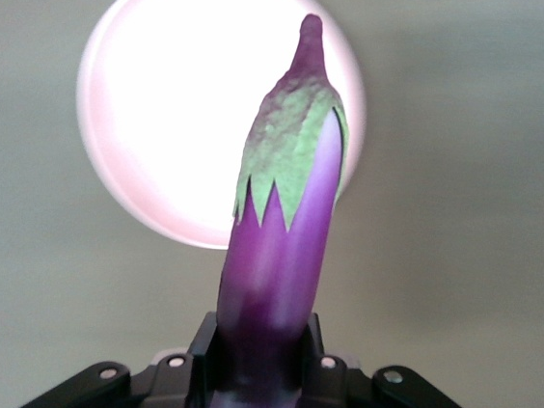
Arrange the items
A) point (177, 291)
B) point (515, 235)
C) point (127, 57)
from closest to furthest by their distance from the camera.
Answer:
point (127, 57) → point (515, 235) → point (177, 291)

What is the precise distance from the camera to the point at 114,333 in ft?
1.250

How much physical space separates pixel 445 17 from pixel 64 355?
1.538 feet

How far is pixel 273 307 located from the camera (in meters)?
0.123

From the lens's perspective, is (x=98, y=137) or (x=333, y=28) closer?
(x=333, y=28)

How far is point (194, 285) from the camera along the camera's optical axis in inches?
13.71

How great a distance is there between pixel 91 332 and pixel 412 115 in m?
0.366

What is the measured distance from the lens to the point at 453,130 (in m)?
0.271

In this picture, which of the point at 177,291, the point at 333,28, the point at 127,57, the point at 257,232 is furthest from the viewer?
the point at 177,291

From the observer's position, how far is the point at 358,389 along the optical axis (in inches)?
4.34

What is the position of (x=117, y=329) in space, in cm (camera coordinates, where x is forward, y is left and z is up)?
(37.9, 15.6, -12.7)

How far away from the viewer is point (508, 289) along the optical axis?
0.310m

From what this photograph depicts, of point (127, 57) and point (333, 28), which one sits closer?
point (333, 28)

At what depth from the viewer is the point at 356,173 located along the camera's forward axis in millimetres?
292

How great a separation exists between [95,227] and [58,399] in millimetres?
264

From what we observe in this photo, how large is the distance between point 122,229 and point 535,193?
344 millimetres

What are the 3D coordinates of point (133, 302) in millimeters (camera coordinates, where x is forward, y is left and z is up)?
(364, 134, -95)

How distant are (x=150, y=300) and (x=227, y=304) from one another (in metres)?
0.258

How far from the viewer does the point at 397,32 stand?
25.4cm

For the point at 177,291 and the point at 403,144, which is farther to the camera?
the point at 177,291

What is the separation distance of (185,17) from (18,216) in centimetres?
23.8

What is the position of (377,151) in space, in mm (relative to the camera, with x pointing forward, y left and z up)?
(284, -81, 40)

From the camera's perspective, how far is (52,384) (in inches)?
16.51
